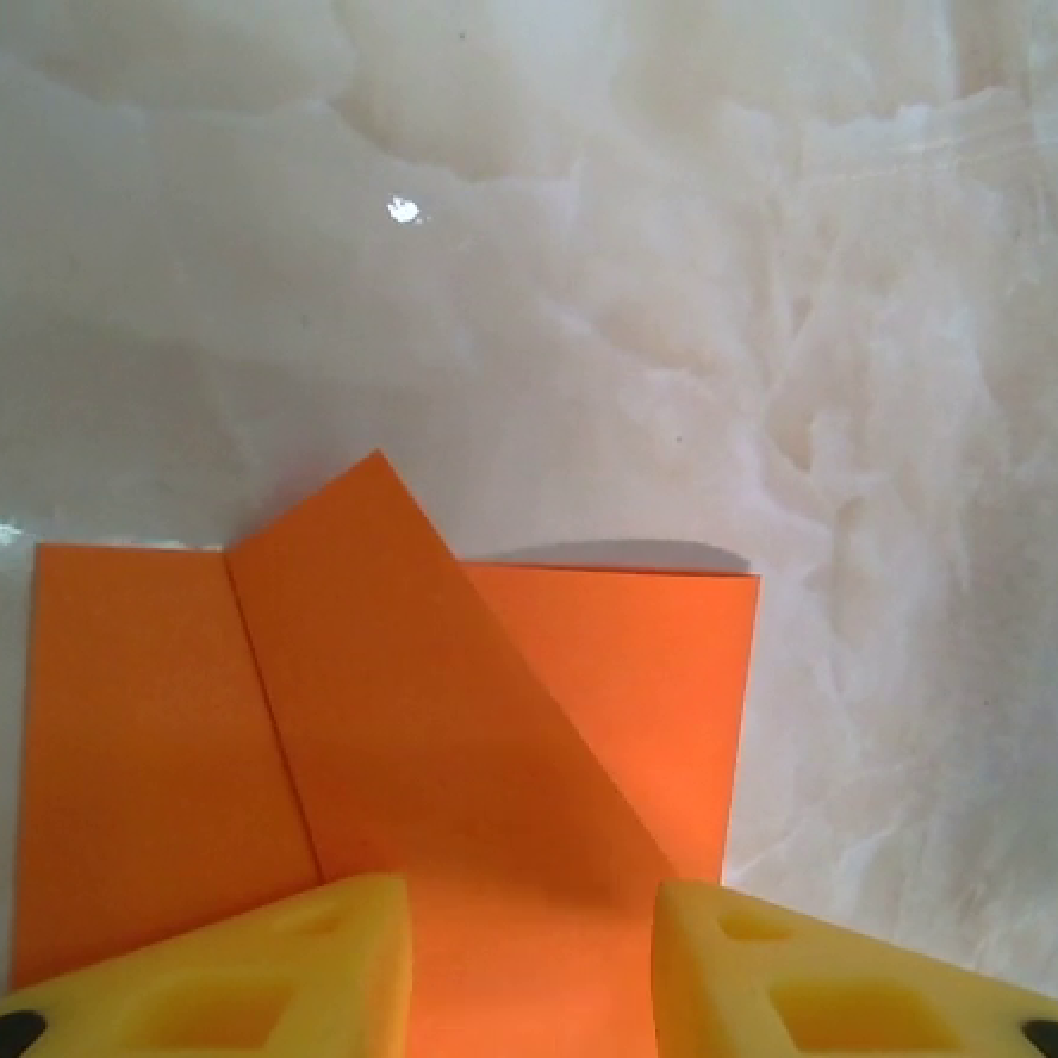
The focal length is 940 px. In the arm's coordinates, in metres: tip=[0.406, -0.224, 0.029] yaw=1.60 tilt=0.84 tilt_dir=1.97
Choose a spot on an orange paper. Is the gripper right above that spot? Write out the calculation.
Orange paper: at (496, 718)
Going straight down, the gripper lands at: (464, 886)
Offset right in the image ≈ 0.005 m
Offset up in the image ≈ 0.018 m
Image right, in the arm's axes = (cos(yaw), sin(yaw)) = (cos(1.60), sin(1.60)) = (-0.029, 1.000)
Image up, in the arm's axes = (-sin(yaw), cos(yaw)) = (-1.000, -0.029)
Move = offset right × image right + offset up × image up = 0.005 × (-0.029, 1.000) + 0.018 × (-1.000, -0.029) = (-0.018, 0.004) m
Target = tip + move = (0.406, -0.224) + (-0.018, 0.004) = (0.388, -0.220) m
Distance to move = √((-0.018)² + 0.004²) = 0.018 m
Lined up (within 0.02 m)? 0.018 < 0.02, so yes
